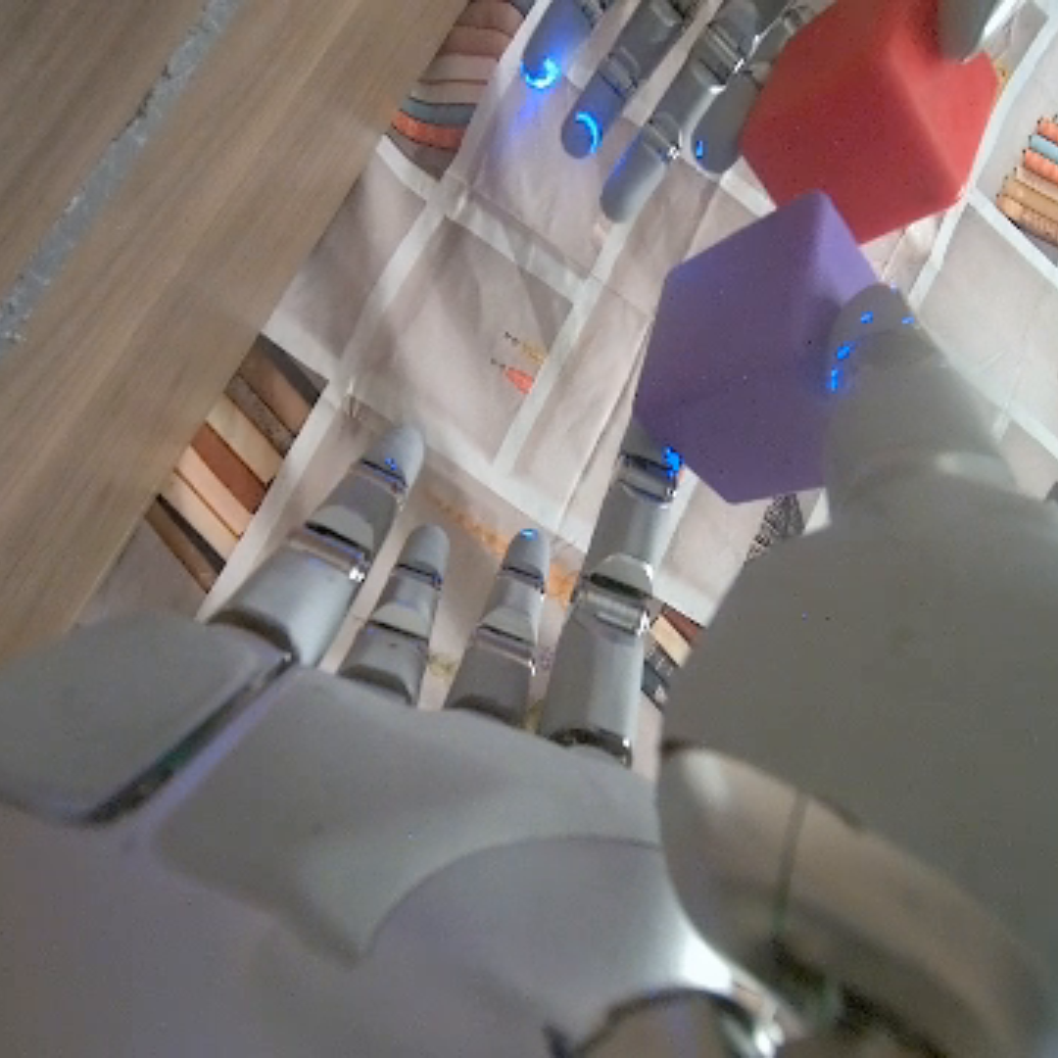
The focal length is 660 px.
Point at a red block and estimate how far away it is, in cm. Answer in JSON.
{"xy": [874, 110], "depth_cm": 14.5}
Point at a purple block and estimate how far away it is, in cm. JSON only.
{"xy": [774, 336], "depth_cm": 11.9}
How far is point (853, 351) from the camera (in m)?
0.10
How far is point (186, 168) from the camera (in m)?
0.31
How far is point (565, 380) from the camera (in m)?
0.58
